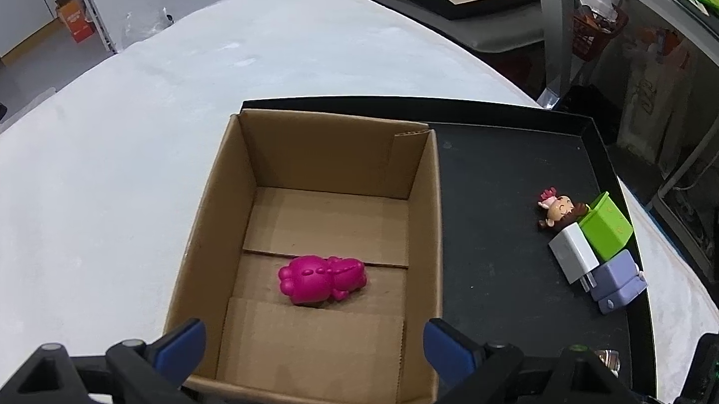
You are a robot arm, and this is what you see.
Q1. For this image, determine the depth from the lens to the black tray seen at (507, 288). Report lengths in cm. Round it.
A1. I'd say 29 cm.

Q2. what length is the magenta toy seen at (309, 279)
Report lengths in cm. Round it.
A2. That's around 6 cm.

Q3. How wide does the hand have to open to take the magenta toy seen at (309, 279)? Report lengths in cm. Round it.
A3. Probably around 3 cm.

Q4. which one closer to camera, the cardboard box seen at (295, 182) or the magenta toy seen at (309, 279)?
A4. The magenta toy is closer.

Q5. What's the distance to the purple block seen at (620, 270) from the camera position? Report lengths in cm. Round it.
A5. Around 25 cm.

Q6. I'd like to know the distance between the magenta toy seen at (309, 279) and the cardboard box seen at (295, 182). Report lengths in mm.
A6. It comes to 104 mm.

